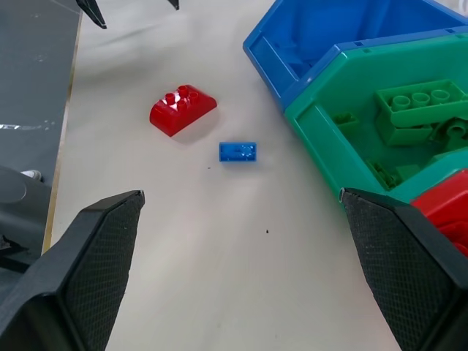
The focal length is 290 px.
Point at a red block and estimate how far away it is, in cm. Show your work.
Position in the image: (183, 106)
Endpoints: (154, 125), (202, 93)
Size in the image = sqrt((202 - 154)^2 + (125 - 93)^2) = 58 px
Actual size: about 5.5 cm
Depth = focal length * actual size / size in the image = 290 * 5.5 / 58 = 27.5 cm
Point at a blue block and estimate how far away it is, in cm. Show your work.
Position in the image: (239, 151)
Endpoints: (219, 152), (256, 152)
Size in the image = 256 - 219 = 37 px
Actual size: about 3.0 cm
Depth = focal length * actual size / size in the image = 290 * 3.0 / 37 = 23.5 cm
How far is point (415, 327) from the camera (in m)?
0.064
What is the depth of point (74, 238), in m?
0.064
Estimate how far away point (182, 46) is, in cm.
36.2
